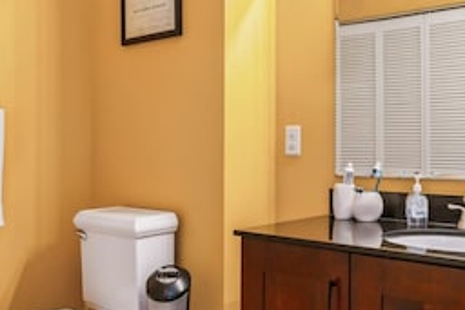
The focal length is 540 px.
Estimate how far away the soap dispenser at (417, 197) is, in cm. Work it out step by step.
Opposite edges: (417, 173), (417, 227)
True size ≈ 20.4 cm
Size in pixels = 227 - 173 = 54 px
Depth = focal length * true size / size in pixels = 540 * 20.4 / 54 = 204.0 cm
